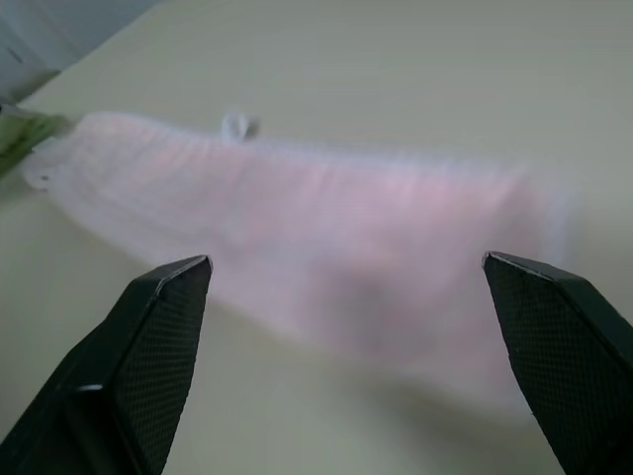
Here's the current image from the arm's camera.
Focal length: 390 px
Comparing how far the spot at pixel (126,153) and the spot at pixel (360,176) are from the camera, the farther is the spot at pixel (126,153).
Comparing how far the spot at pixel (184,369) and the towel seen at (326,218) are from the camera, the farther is the towel seen at (326,218).
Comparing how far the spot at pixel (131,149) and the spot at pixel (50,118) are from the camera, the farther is the spot at pixel (50,118).
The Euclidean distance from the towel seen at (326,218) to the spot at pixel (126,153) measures 24.1 cm.
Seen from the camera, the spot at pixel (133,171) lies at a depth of 33.9 cm.
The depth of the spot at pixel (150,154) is 34.6 cm.
